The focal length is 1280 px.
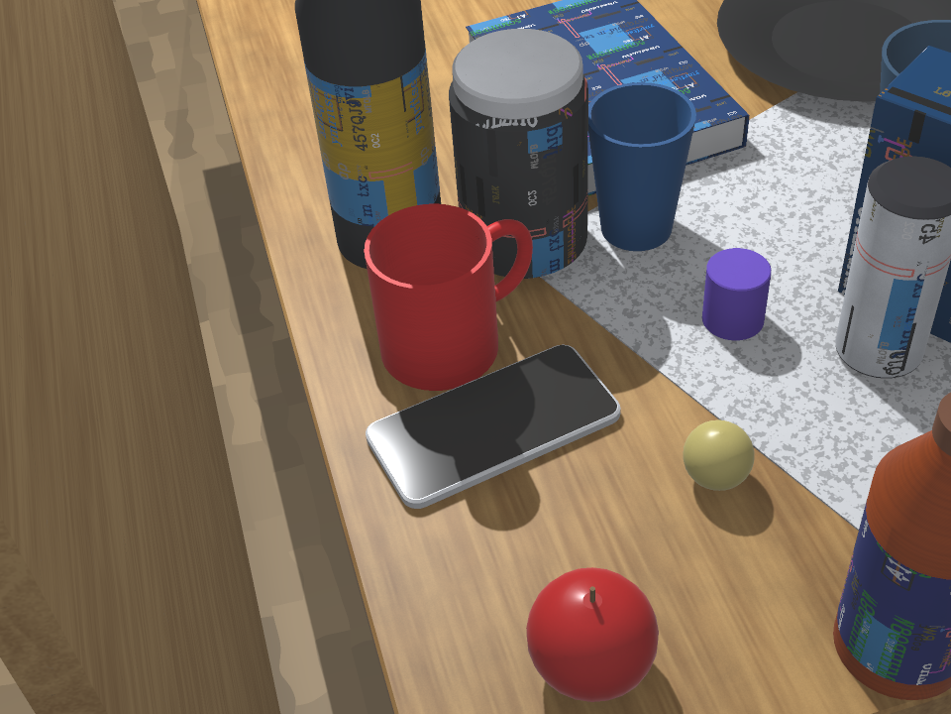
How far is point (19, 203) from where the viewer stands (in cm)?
50.6

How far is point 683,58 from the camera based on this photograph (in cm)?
98.1

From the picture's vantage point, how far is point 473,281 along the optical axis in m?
0.745

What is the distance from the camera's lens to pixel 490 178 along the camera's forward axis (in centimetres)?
79.8

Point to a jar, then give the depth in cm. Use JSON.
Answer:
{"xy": [523, 143], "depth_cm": 77.4}

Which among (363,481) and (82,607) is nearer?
(82,607)

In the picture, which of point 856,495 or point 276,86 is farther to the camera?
point 276,86

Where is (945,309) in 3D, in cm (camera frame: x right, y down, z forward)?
(28.8, -2.9, 78.4)

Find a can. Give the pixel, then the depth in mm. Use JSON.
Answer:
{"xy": [897, 268], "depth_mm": 713}

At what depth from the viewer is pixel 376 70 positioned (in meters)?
0.763

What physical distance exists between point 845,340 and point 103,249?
454 millimetres

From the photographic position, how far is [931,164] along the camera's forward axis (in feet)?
2.329

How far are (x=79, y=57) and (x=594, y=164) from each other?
0.402m

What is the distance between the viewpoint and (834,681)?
2.114 ft

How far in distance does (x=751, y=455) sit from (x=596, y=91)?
1.173 ft

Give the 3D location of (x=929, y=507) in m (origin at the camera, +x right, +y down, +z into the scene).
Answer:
(0.194, 0.064, 0.546)

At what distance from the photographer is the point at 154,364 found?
0.919 metres

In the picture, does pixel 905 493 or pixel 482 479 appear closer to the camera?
pixel 905 493

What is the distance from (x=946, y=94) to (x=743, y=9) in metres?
0.359
